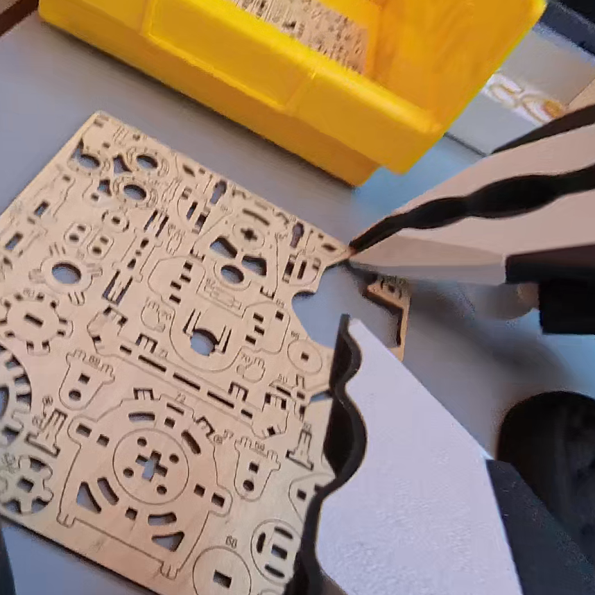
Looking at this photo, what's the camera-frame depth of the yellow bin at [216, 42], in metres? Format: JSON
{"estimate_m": 0.261}
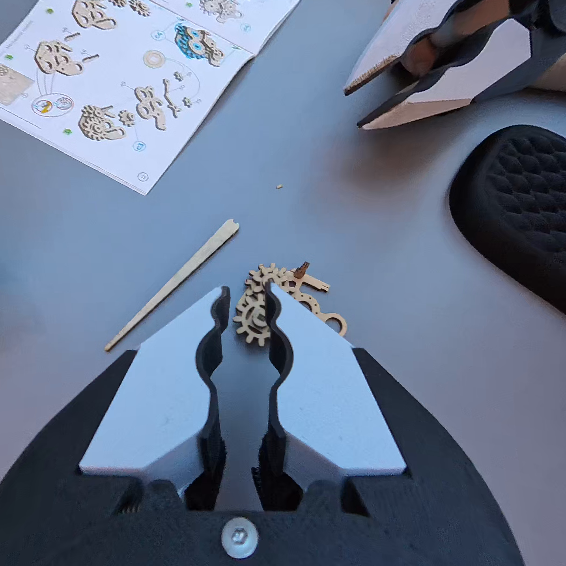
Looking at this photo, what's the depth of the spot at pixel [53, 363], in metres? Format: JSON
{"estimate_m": 0.143}
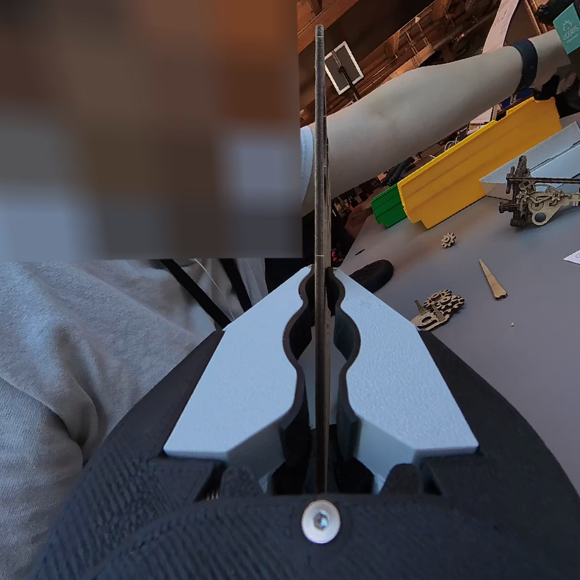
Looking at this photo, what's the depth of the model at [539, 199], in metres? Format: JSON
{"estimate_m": 0.312}
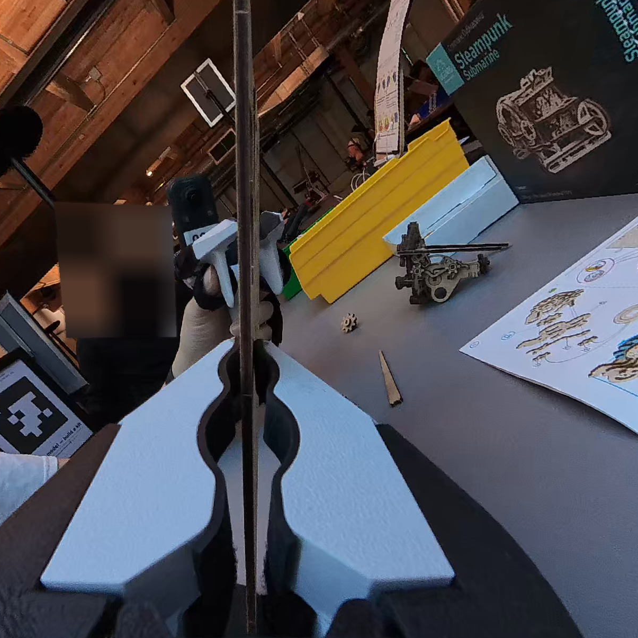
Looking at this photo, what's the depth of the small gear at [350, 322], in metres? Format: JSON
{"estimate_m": 0.515}
